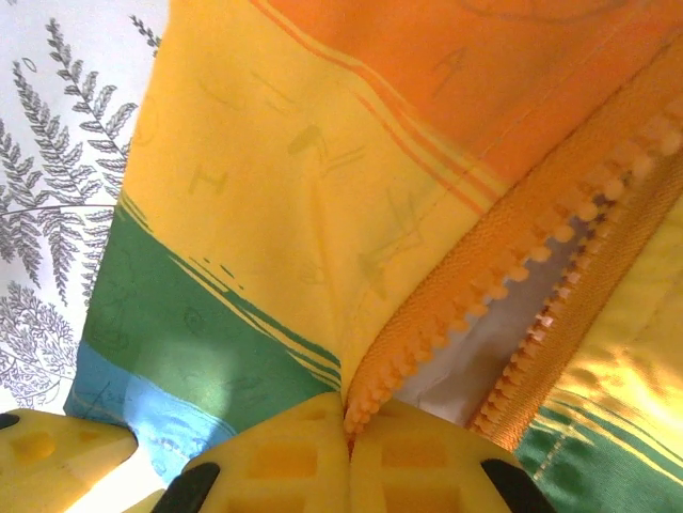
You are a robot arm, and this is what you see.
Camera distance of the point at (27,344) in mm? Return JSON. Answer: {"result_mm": 158}
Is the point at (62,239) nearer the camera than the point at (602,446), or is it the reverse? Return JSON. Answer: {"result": "point at (602,446)"}
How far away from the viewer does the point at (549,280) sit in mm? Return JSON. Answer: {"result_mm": 96}
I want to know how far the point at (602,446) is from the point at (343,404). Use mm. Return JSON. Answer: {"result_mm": 70}
